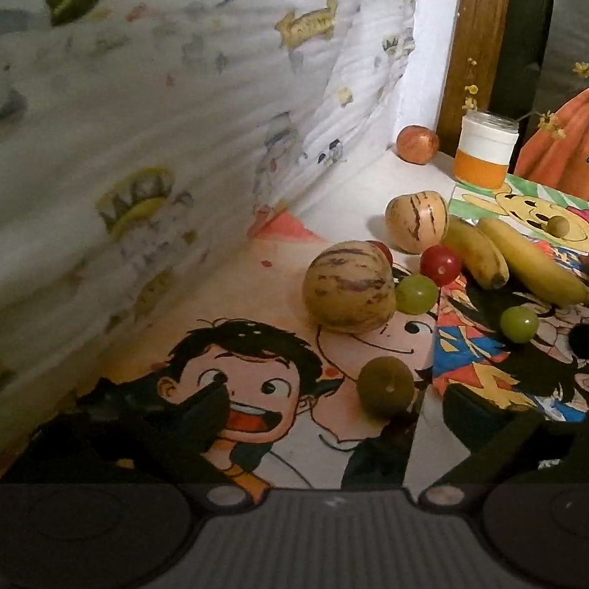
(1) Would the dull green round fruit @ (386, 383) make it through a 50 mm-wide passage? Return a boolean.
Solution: true
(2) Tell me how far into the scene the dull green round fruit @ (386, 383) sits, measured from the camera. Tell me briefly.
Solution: Approximately 157 mm.
